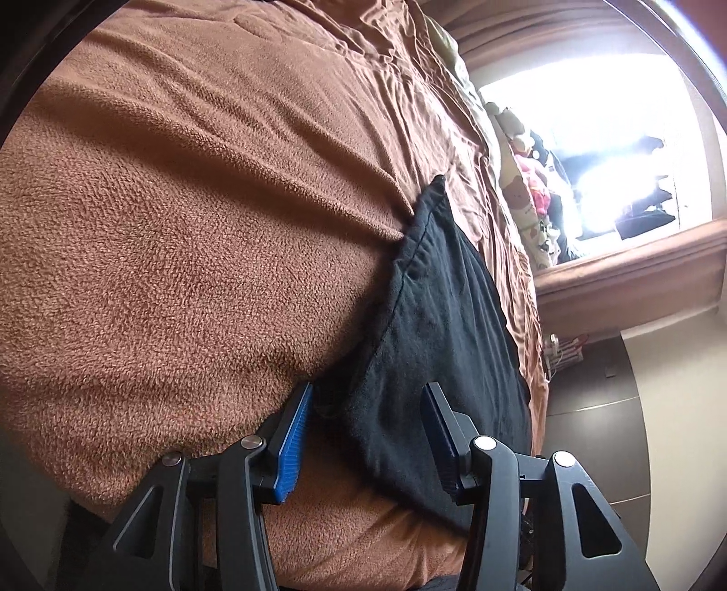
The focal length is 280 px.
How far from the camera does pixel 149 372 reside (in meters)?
0.060

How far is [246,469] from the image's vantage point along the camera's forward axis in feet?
0.203

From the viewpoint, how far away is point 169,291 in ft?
0.234

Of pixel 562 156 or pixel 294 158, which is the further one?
pixel 562 156

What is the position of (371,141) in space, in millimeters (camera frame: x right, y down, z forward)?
(6, -160, 222)

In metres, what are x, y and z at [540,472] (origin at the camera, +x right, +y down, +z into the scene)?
(0.054, 0.048, 0.064)

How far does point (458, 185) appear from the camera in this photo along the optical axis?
1.592 ft

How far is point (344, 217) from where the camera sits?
14.3 centimetres

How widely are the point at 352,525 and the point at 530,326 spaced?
80.8 cm

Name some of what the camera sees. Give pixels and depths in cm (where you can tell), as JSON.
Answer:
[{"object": "black garment", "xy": [445, 328]}, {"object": "brown fleece blanket", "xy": [182, 227], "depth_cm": 7.7}, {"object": "dark cabinet", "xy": [614, 409]}]

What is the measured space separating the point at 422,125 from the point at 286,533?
1.856 ft

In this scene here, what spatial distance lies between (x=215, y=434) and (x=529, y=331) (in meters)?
0.853

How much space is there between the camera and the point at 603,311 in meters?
1.466

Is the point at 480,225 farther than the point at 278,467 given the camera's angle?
Yes

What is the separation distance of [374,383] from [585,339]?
2.185 meters

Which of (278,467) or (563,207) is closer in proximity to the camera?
(278,467)

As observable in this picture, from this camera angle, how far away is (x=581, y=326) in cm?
161.3

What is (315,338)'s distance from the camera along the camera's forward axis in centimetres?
12.0
